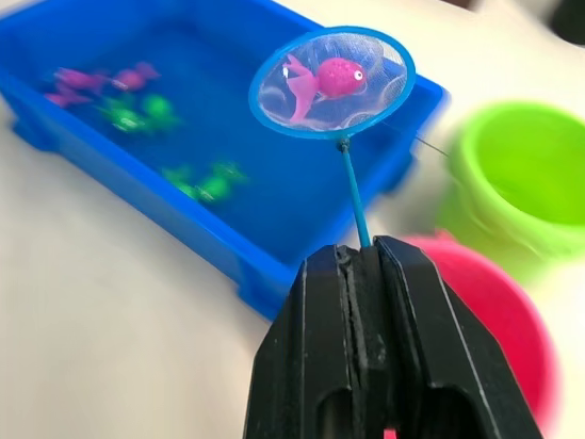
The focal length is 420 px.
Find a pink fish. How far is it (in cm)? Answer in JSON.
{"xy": [338, 78], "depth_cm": 19.4}
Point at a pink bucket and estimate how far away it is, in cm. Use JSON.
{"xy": [504, 308], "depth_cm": 21.7}
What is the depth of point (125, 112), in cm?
32.4
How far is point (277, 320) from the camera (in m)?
0.068
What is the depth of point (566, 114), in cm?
27.9
